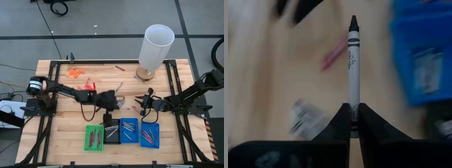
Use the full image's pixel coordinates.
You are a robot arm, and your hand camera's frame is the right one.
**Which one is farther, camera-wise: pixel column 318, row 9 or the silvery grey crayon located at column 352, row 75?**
pixel column 318, row 9

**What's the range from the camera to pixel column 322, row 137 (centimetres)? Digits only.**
6.0

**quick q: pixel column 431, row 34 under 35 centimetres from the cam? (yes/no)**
Yes.

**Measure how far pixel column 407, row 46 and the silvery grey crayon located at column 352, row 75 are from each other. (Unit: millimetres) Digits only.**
160

